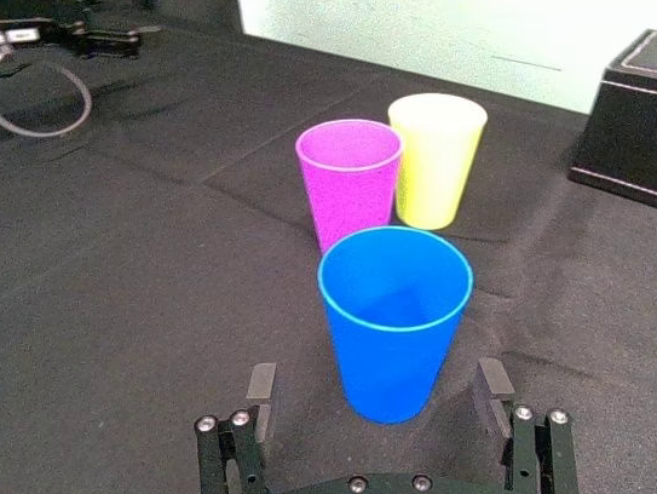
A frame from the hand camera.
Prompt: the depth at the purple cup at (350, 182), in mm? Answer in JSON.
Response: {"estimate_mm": 267}

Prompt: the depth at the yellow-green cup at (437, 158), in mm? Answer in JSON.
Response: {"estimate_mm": 305}

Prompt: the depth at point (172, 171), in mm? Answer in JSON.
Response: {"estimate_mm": 431}

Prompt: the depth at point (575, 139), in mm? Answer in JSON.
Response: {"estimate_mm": 456}

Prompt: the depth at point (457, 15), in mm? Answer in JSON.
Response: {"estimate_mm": 794}

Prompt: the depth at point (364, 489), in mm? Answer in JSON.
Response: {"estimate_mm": 117}

